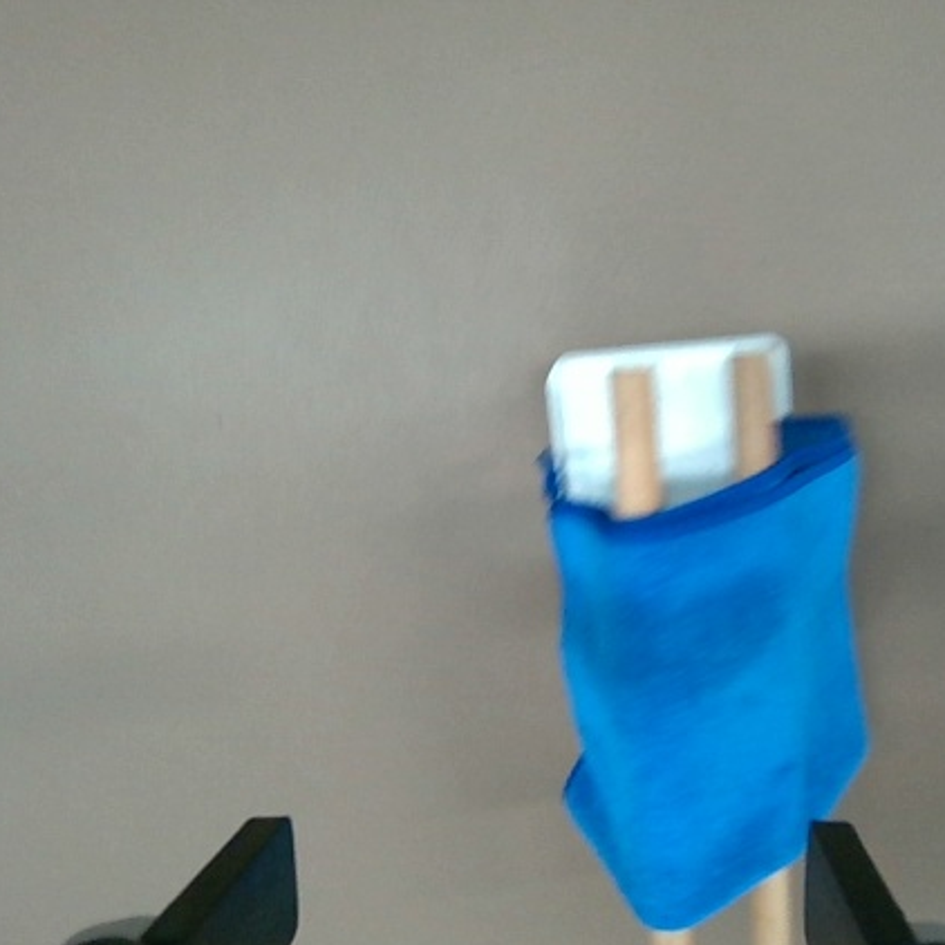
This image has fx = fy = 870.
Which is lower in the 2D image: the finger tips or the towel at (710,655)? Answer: the finger tips
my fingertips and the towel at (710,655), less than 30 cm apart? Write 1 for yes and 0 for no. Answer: 1
